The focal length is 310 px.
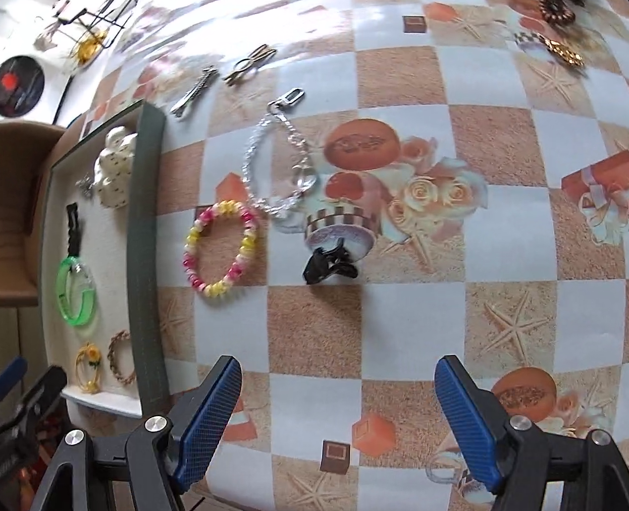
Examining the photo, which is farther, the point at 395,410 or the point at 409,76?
the point at 409,76

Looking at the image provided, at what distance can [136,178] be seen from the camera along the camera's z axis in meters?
0.236

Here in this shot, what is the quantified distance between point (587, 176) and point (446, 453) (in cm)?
22.2

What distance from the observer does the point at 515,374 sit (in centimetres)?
15.8

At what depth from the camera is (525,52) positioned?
17.4cm

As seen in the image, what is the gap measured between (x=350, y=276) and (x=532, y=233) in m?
0.125

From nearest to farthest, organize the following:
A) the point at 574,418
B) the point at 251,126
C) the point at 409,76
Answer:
1. the point at 574,418
2. the point at 409,76
3. the point at 251,126

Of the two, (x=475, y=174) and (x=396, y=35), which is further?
(x=396, y=35)

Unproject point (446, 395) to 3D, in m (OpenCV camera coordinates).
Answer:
(0.045, 0.047, 0.091)

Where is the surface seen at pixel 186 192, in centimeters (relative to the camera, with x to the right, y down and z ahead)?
(-11.2, -5.6, 25.1)

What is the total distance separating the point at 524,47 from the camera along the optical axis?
0.574ft

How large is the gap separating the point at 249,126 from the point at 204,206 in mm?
75

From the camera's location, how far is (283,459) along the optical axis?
0.194 m

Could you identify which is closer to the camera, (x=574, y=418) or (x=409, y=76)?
(x=574, y=418)

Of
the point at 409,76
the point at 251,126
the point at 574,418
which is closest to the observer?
the point at 574,418

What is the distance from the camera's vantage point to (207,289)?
0.224m

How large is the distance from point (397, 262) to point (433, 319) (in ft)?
0.140

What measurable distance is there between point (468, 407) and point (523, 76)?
24.6cm

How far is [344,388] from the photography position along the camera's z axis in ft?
0.628

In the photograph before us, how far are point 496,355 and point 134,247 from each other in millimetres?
283

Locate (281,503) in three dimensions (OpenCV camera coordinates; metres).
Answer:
(-0.030, 0.192, 0.185)

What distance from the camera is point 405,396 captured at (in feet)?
0.587

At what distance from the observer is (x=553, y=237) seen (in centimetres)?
16.0
